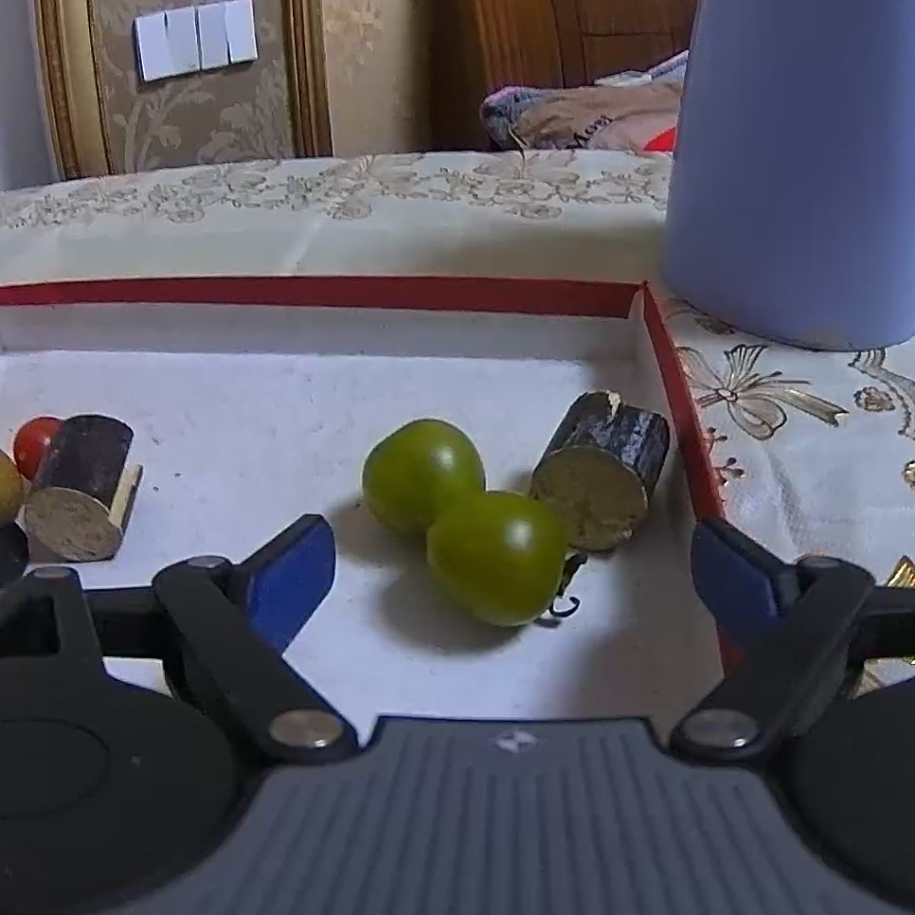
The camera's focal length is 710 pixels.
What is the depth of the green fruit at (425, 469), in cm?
20.0
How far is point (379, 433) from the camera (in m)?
0.245
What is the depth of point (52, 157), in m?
0.764
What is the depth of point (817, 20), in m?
0.252
